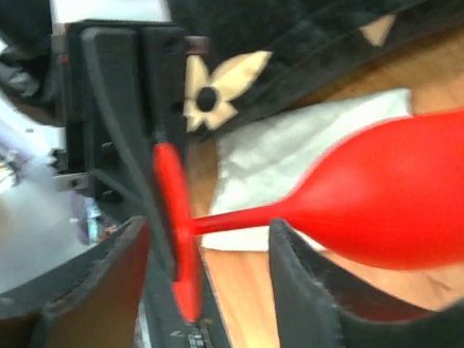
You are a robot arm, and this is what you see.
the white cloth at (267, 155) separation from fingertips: 0.383 metres.
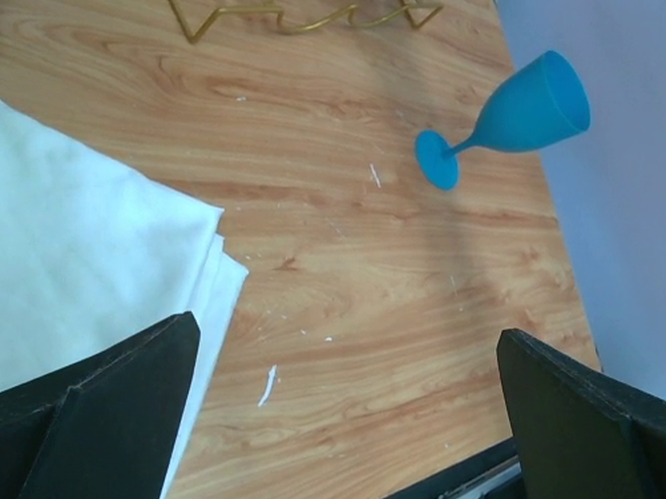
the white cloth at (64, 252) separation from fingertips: 0.235 metres.
